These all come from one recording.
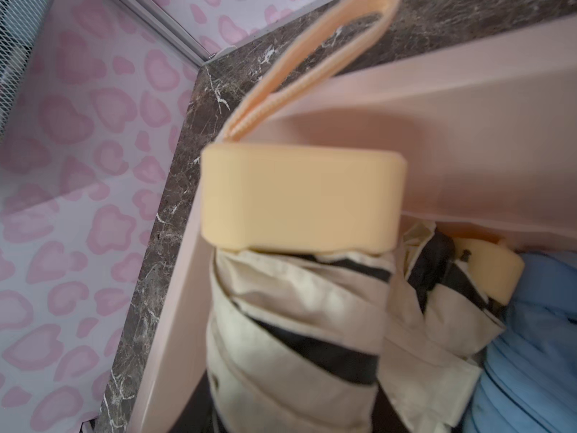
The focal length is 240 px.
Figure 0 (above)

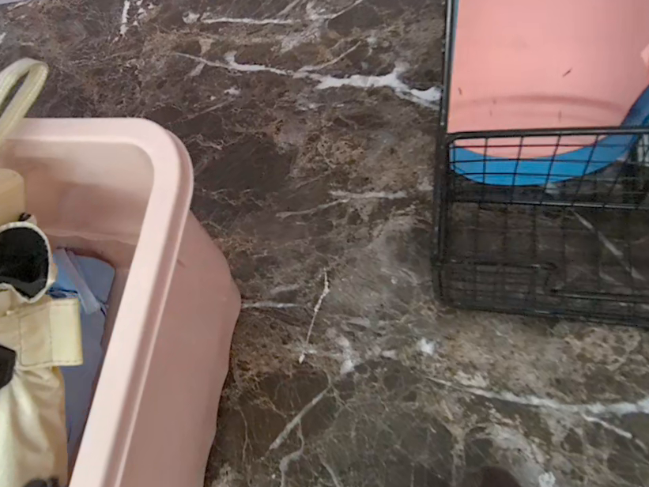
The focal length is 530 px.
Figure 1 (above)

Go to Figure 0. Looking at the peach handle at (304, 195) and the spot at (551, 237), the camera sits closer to the peach handle at (304, 195).
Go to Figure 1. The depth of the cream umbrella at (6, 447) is 0.216m.
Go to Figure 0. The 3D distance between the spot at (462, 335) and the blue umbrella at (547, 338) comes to 0.034m.
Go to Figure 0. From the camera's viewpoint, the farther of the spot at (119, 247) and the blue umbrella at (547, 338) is the spot at (119, 247).
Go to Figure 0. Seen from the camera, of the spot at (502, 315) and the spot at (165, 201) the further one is the spot at (165, 201).
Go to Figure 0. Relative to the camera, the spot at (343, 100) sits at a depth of 0.080m.
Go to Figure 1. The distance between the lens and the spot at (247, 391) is 0.316m.
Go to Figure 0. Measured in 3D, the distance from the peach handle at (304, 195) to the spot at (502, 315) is 0.137m.
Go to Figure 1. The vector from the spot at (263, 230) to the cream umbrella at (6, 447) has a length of 0.189m.
